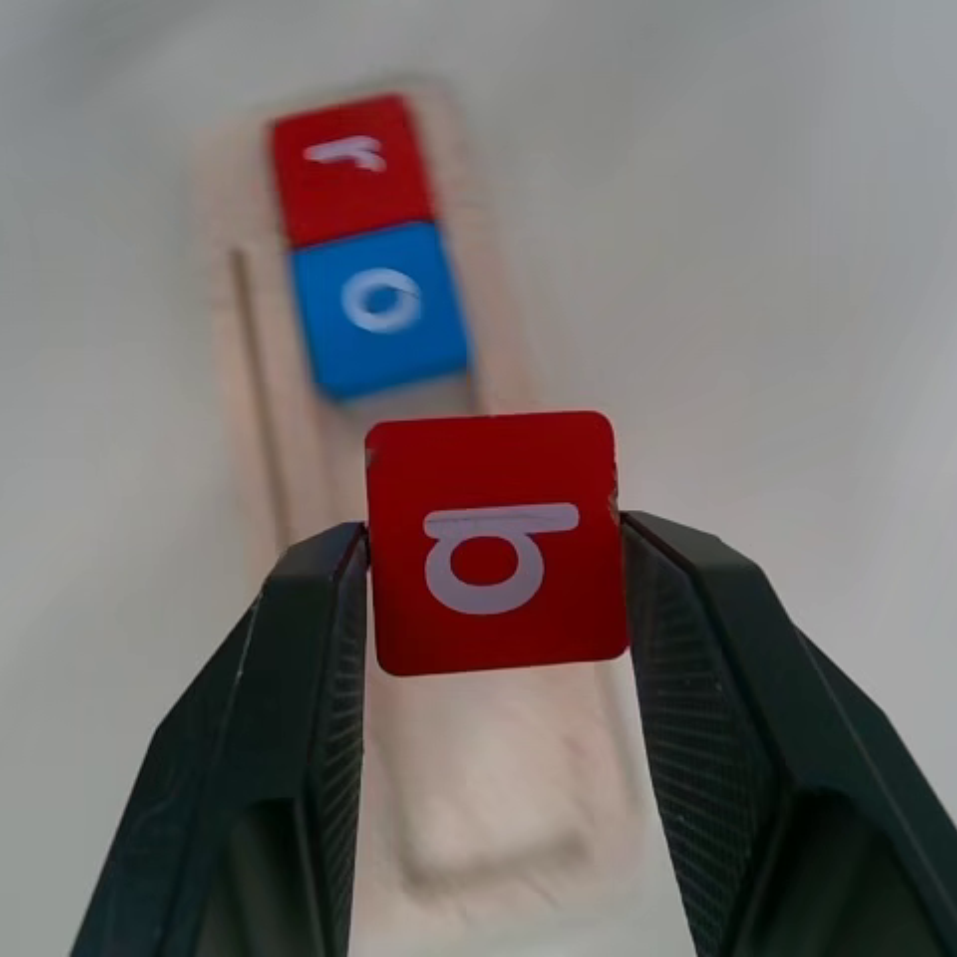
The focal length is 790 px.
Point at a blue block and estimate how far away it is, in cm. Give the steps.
Pixel: (379, 310)
Endpoints: (303, 329), (456, 291)
Apparent size = sqrt((456 - 303)^2 + (329 - 291)^2) = 158 px
Actual size: about 3.5 cm
Distance from the camera = focal length * actual size / apparent size = 790 * 3.5 / 158 = 17.5 cm
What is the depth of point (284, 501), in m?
0.172
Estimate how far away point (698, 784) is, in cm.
7.2
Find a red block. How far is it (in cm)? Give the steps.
Pixel: (495, 537)
Endpoints: (485, 417), (504, 667)
Apparent size = sqrt((504 - 485)^2 + (667 - 417)^2) = 251 px
Actual size: about 3.2 cm
Distance from the camera = focal length * actual size / apparent size = 790 * 3.2 / 251 = 10.1 cm
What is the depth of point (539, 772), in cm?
15.2
